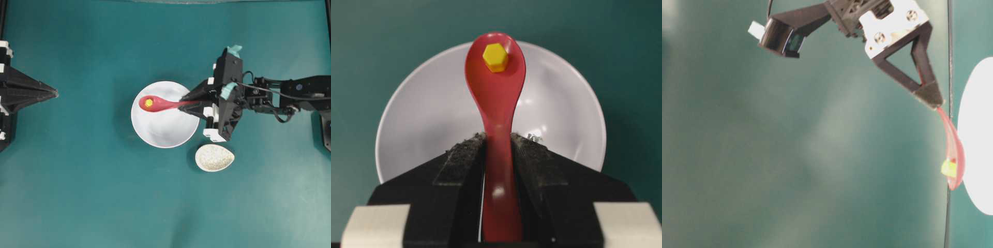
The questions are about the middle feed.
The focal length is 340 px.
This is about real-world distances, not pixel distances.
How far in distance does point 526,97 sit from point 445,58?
7.7 cm

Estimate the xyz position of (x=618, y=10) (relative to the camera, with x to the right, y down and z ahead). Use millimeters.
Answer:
(131, -126, 355)

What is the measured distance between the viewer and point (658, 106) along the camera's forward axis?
29.5 centimetres

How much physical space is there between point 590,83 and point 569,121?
73mm

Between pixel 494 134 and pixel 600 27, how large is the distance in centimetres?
23.9

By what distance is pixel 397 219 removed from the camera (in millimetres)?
76

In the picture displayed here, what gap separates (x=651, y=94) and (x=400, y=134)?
22.0cm

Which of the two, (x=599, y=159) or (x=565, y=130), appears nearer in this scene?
(x=599, y=159)

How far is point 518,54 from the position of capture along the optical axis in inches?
7.07

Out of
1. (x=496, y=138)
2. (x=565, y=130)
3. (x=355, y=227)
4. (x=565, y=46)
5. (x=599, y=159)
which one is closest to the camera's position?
(x=355, y=227)

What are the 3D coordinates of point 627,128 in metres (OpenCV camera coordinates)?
(0.114, 0.000, 0.289)

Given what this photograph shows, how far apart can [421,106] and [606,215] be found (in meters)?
0.22

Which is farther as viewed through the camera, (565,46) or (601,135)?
(565,46)

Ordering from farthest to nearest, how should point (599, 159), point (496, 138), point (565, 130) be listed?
1. point (565, 130)
2. point (599, 159)
3. point (496, 138)

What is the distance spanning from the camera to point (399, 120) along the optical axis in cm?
25.8

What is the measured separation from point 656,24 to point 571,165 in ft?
0.97

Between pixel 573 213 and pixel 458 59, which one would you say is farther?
pixel 458 59

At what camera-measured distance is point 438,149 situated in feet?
0.91

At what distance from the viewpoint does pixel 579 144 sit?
0.24m

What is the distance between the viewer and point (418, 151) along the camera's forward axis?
0.26m

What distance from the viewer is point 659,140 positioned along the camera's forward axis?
0.918ft

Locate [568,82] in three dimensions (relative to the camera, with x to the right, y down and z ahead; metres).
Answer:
(0.057, -0.036, 0.261)

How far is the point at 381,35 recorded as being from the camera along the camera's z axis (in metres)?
0.39
